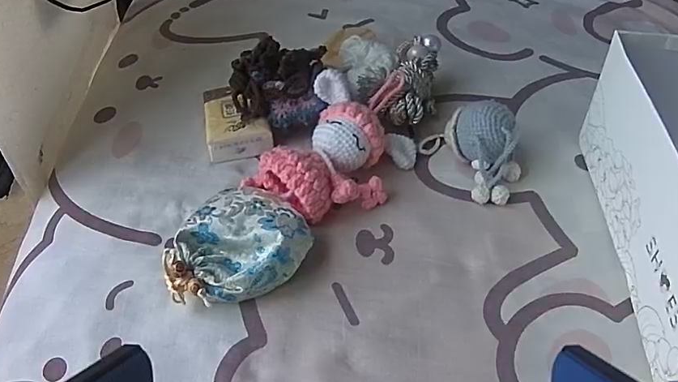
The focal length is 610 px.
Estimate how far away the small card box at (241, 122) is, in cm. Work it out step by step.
Actual span ≈ 5.3 cm
Opposite edges: (204, 127), (265, 119)
Span in the image = √((265 - 204)² + (127 - 119)²) = 62 px
Distance from the camera = focal length · actual span / span in the image = 610 · 5.3 / 62 = 52.1 cm
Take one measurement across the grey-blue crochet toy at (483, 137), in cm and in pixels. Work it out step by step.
Actual span ≈ 7.8 cm
Opposite edges: (465, 104), (510, 187)
Span in the image = √((510 - 465)² + (187 - 104)²) = 94 px
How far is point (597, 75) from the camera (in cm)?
58.5
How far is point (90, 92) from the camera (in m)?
0.590
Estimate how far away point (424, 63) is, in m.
0.524
